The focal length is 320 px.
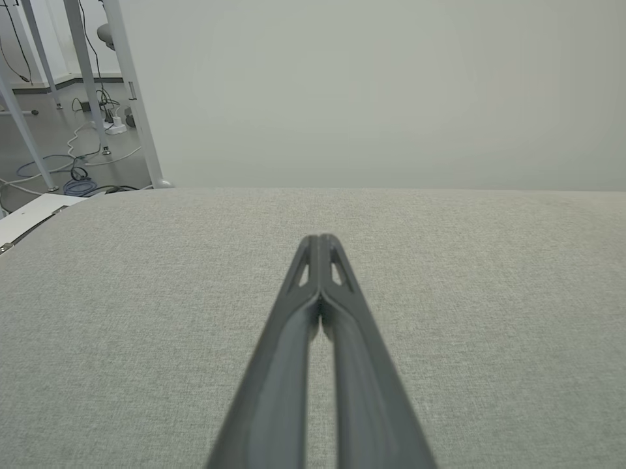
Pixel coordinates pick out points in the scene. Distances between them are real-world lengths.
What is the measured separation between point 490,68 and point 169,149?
2.154ft

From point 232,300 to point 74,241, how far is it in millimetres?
225

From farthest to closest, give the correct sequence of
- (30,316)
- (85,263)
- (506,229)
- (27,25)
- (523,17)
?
(27,25) > (523,17) > (506,229) > (85,263) > (30,316)

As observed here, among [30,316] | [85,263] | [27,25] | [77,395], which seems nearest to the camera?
[77,395]

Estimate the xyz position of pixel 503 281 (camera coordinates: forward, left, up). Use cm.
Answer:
(30.2, -17.9, -4.4)

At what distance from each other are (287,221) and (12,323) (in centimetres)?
27.5

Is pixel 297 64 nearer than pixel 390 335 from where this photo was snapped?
No

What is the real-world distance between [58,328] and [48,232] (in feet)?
0.623

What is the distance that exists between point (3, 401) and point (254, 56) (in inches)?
22.79

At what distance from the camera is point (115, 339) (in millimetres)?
250

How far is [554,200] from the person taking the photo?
0.454 meters

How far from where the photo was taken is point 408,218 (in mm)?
391

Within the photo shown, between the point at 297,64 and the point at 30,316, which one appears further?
the point at 297,64

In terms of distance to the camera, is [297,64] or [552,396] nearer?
[552,396]

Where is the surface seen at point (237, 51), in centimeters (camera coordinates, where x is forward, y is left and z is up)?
(56.0, 13.6, 33.4)

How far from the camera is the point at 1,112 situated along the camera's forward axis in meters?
1.995

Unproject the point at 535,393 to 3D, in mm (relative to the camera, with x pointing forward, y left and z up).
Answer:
(220, -153, -110)

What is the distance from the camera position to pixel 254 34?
0.542 metres

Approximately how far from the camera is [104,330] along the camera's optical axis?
0.839ft

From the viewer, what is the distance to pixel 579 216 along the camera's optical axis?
1.342 feet

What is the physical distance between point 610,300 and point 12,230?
1040 mm

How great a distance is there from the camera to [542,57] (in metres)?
0.554

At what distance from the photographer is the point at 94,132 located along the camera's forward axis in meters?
1.729
